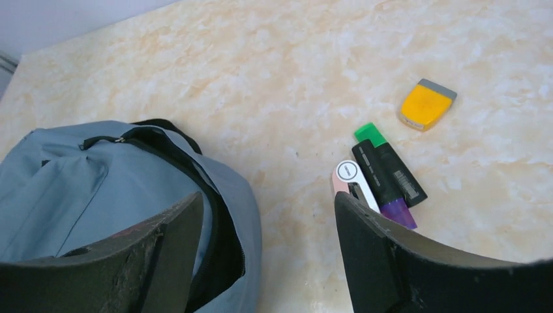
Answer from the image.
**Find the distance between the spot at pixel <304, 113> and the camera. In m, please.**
0.388

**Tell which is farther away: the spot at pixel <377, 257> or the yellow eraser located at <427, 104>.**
yellow eraser located at <427, 104>

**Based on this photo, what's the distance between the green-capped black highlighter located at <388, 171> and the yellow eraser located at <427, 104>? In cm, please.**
9.1

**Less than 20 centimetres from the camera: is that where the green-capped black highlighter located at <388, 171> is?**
Nope.

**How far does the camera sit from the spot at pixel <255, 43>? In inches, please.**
18.6

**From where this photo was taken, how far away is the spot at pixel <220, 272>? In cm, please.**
21.6

